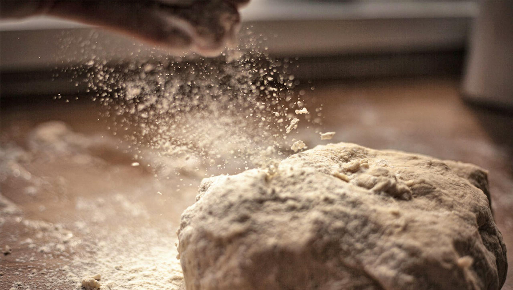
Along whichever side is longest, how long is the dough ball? 19.0 cm.
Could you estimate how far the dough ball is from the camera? 44.1 cm.
